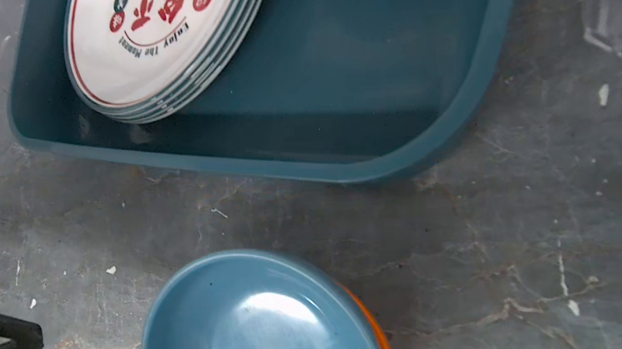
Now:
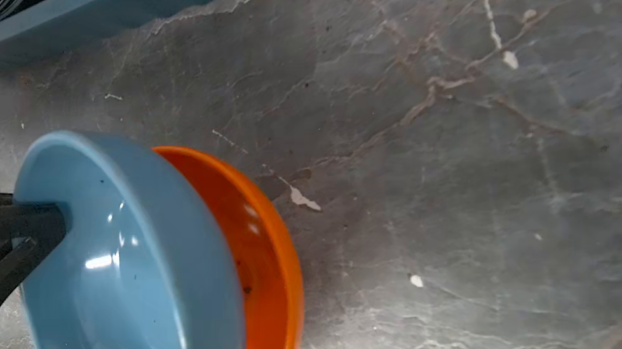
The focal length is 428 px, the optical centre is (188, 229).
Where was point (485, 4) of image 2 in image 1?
[558, 259]
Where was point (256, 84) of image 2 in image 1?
[356, 250]
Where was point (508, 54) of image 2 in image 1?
[572, 303]
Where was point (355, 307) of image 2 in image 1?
out of view
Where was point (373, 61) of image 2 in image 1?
[461, 268]
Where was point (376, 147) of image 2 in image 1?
[452, 335]
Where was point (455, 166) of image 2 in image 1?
out of view
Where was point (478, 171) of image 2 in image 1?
out of view
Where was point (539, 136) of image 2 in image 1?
out of view
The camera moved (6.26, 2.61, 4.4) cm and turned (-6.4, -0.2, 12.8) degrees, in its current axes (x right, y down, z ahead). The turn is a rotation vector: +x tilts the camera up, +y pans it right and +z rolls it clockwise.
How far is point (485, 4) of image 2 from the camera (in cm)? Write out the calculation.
In image 1: (558, 259)
Lens distortion: small, but non-square pixels can throw off triangulation
Depth ≈ 14.5 cm
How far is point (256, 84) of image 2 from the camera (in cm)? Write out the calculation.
In image 1: (356, 250)
Lens distortion: small, but non-square pixels can throw off triangulation
Depth ≈ 20.0 cm
